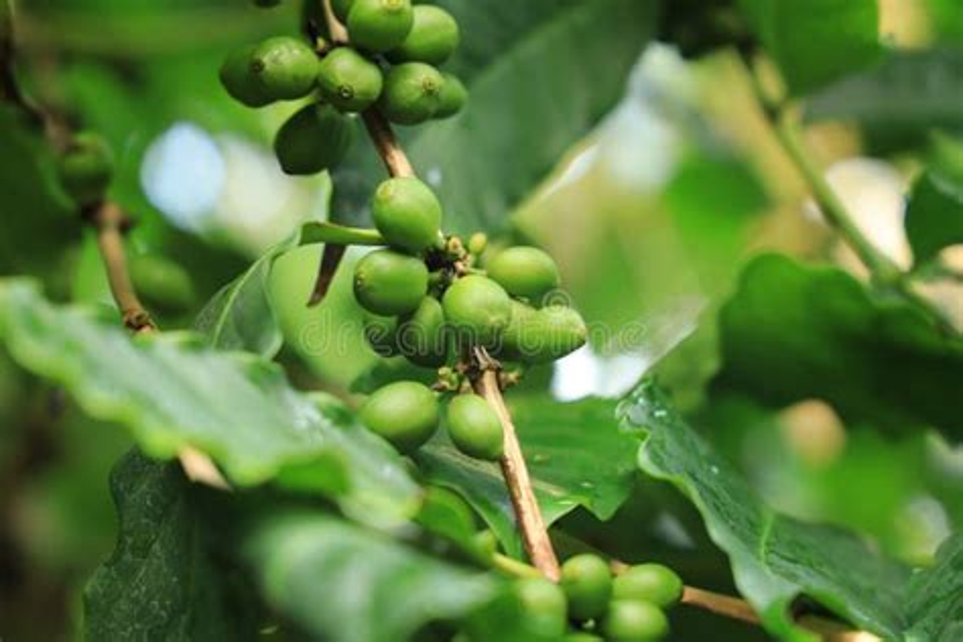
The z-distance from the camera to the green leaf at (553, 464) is 19 inches.
